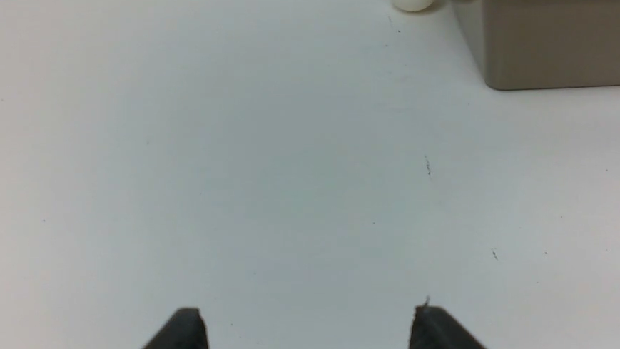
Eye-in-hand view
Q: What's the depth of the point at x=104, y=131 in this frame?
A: 41.2 cm
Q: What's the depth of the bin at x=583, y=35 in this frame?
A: 38.5 cm
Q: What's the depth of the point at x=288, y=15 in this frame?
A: 53.0 cm
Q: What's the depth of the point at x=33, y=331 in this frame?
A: 29.3 cm
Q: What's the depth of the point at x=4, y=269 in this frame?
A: 32.3 cm
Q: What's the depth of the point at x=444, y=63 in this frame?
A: 46.1 cm
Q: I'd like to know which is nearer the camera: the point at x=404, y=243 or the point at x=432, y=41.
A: the point at x=404, y=243
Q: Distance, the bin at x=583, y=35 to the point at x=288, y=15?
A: 23.4 cm
